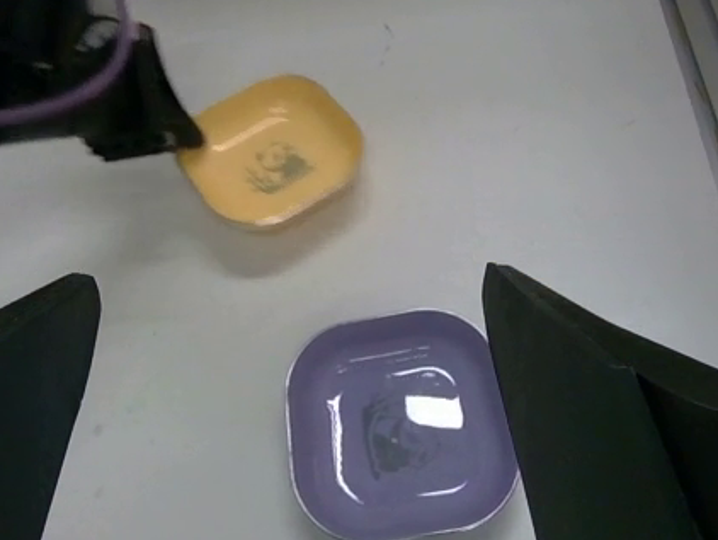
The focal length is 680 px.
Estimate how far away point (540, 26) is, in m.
0.644
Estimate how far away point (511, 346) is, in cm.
12.9
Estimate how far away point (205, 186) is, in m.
0.553
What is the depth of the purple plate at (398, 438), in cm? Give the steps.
Actual size ≈ 13.9 cm
Edge pixels: (376, 320), (416, 537)
Size in pixels = sqrt((416 - 376)^2 + (537 - 320)^2) = 221 px
Depth = focal length * actual size / size in pixels = 680 * 13.9 / 221 = 42.8 cm
